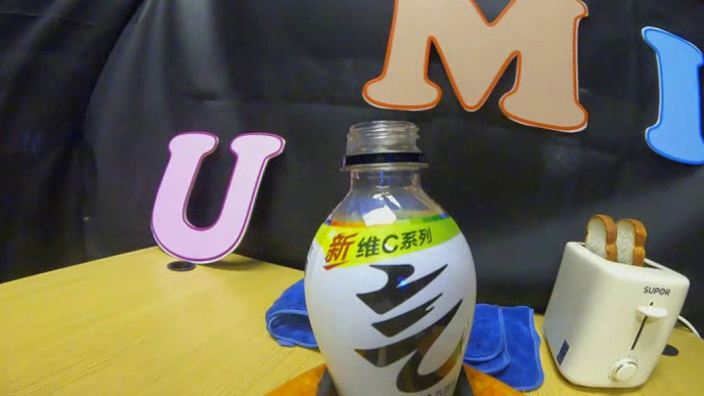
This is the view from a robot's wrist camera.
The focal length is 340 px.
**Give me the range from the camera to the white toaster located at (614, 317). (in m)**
0.22 m

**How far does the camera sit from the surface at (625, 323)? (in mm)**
212 mm

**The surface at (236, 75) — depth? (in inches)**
23 in

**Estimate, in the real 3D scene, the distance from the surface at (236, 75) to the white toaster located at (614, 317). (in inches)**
29 in

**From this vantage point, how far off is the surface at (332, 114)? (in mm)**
561 mm

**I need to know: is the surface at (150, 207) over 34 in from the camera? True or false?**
false

